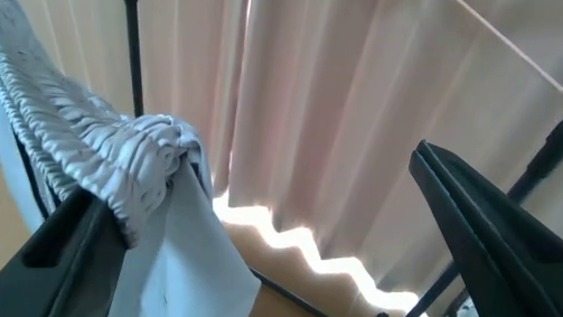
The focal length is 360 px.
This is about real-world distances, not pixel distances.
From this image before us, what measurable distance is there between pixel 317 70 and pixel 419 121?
0.26 metres

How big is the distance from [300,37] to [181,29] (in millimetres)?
355

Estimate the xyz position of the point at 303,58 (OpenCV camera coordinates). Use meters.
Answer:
(0.054, -0.239, 0.889)

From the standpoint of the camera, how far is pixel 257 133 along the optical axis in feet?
3.58

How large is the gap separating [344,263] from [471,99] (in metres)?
0.64

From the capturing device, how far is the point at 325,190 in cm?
109.0

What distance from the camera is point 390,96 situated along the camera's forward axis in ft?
2.78

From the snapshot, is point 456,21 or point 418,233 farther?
point 418,233

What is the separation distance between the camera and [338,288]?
3.652 feet

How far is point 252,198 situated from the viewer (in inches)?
49.72

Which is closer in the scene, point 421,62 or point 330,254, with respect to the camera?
point 421,62

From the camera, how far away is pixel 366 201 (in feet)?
3.44

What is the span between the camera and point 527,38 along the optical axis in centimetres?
67.5

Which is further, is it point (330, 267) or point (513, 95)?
point (330, 267)

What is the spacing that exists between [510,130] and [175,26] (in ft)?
2.81

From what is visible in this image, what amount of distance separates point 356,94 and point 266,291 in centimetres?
62.7

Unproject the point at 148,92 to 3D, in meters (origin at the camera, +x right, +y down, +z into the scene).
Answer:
(-0.445, -0.221, 1.197)

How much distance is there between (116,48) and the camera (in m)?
1.16

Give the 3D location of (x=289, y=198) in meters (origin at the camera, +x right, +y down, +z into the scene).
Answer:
(0.026, 0.132, 1.185)

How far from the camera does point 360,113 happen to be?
2.958 ft

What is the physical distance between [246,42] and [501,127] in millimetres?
609
